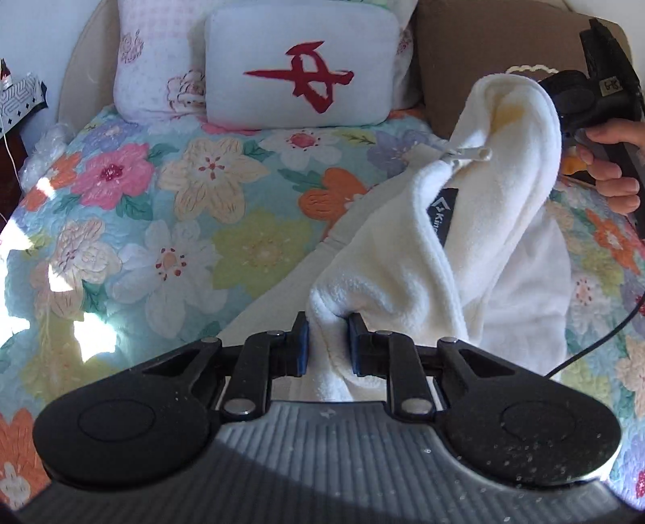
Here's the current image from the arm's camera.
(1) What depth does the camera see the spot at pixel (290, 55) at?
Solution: about 15.9 inches
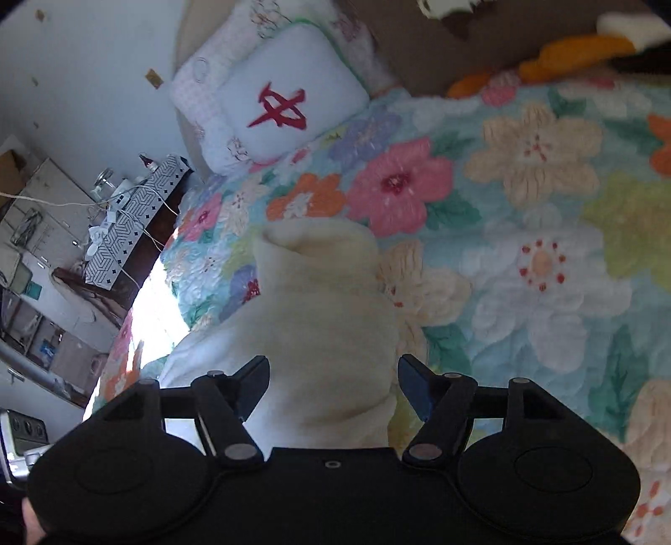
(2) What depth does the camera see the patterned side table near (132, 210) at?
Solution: about 44.9 inches
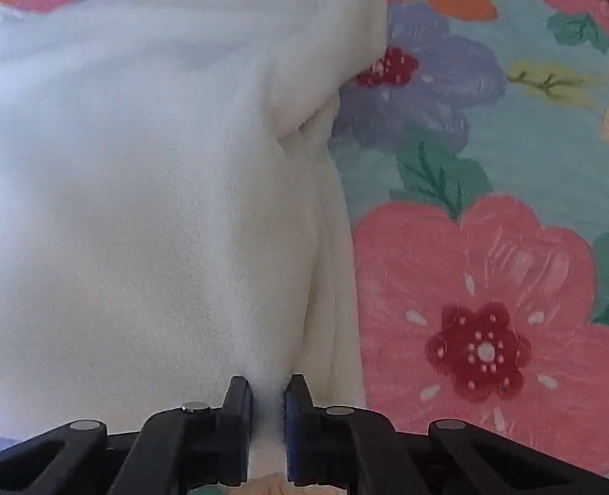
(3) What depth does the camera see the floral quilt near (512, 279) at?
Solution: about 8.8 inches
